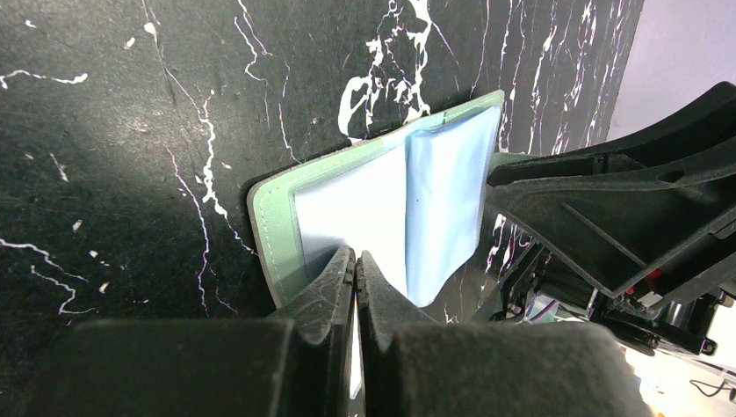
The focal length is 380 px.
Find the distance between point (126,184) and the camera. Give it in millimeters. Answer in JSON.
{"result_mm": 84}
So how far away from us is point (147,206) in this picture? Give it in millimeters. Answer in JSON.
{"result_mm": 89}
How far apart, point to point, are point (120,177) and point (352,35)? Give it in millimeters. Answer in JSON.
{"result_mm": 81}
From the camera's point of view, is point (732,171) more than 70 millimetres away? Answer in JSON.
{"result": true}
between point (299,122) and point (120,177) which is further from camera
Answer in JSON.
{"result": "point (299,122)"}
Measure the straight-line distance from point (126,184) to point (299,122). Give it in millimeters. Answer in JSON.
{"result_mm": 52}
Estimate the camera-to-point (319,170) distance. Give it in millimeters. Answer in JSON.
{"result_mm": 128}
